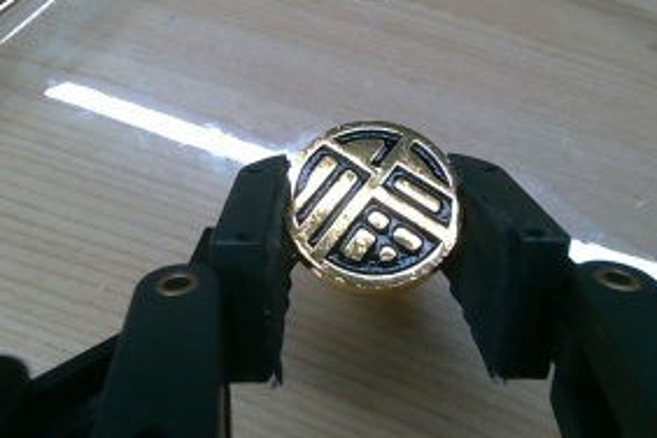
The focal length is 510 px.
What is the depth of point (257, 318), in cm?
6.9
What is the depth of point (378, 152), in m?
0.085
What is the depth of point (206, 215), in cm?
13.5
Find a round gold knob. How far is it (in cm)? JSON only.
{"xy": [371, 222], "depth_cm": 8.0}
